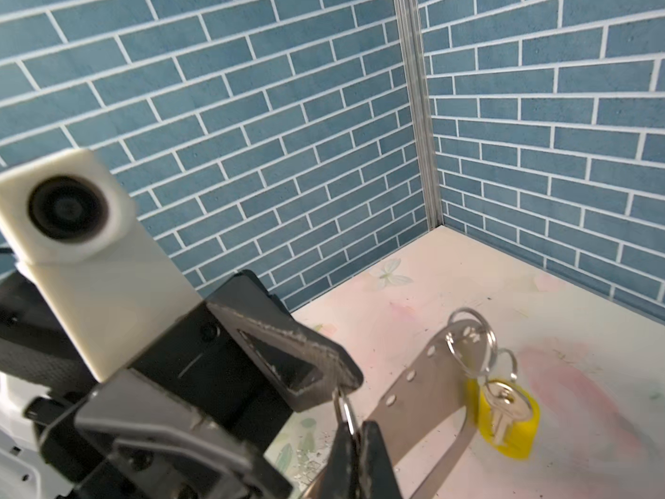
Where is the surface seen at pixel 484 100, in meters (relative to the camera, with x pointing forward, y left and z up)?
(0.596, -0.292, 0.266)

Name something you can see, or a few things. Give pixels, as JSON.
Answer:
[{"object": "yellow tag", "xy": [509, 421]}]

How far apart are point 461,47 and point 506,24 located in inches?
3.98

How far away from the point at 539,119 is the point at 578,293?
28.8 cm

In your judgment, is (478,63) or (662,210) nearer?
(662,210)

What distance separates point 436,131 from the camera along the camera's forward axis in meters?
0.750

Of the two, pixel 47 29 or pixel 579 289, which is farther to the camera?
pixel 579 289

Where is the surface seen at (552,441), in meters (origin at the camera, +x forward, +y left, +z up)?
(0.370, -0.272, -0.221)

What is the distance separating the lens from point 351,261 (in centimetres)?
82.3

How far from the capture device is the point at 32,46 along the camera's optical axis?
1.561ft

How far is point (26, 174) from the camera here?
0.099 meters

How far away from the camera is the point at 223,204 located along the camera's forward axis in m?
0.647

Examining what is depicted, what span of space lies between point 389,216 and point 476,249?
0.750 feet

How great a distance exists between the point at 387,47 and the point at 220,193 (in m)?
0.451

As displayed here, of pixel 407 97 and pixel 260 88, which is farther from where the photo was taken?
pixel 407 97

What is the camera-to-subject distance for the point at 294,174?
68.7 cm

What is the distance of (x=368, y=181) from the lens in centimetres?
76.9

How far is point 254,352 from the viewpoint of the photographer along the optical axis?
13.7cm
